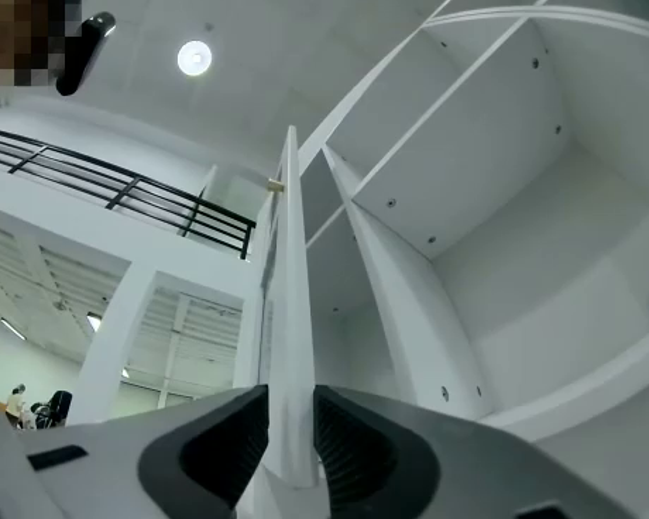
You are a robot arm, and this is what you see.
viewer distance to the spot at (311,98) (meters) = 2.94
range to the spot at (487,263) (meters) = 0.34
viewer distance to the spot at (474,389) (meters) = 0.22
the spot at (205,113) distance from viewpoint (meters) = 2.77
